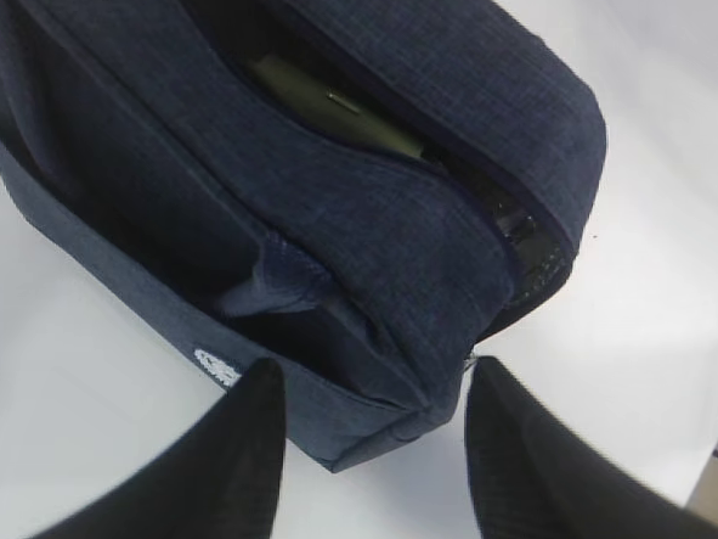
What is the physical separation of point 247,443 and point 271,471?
1.8 centimetres

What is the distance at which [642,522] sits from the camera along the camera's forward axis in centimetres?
6.7

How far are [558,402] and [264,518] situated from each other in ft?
0.665

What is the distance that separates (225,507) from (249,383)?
0.029 meters

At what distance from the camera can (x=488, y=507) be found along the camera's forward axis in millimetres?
104

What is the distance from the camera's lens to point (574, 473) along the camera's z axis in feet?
0.255

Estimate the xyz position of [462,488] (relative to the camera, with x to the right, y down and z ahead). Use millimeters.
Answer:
(43, 90, 251)

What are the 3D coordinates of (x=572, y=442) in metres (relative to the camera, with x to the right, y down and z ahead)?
(0.031, 0.025, 0.087)

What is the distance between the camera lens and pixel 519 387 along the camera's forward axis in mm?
103

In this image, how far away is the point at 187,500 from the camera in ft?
0.240

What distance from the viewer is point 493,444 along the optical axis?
0.099m

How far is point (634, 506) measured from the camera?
2.78 inches

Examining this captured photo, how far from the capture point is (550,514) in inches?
2.82

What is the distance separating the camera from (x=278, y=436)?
111 millimetres

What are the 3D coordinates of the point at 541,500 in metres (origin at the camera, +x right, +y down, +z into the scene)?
(0.022, 0.028, 0.075)
